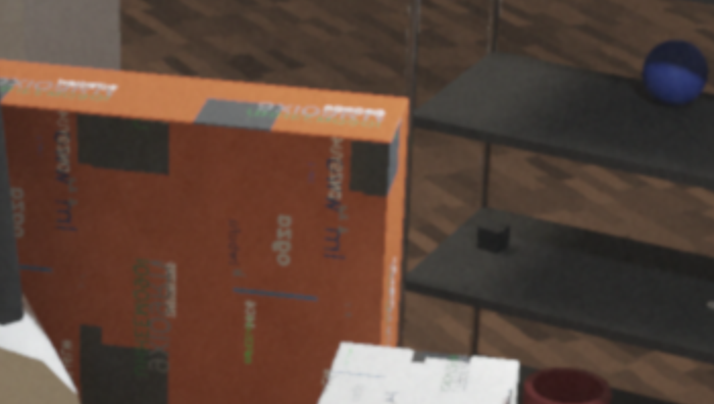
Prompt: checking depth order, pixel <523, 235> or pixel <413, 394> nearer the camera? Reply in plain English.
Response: I'd say pixel <413, 394>.

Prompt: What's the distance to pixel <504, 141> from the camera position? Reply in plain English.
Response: I'd estimate 95.1 inches.

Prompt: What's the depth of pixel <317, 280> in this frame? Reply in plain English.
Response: The camera is 45.3 inches from pixel <317, 280>.

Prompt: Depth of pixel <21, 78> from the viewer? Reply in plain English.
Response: Roughly 46.1 inches from the viewpoint.

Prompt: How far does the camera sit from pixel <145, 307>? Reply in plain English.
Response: 46.1 inches from the camera.

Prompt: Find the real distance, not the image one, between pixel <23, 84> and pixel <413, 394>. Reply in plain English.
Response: Best guess: 9.5 inches.

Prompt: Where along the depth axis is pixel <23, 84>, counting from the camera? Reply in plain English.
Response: That's 45.8 inches.

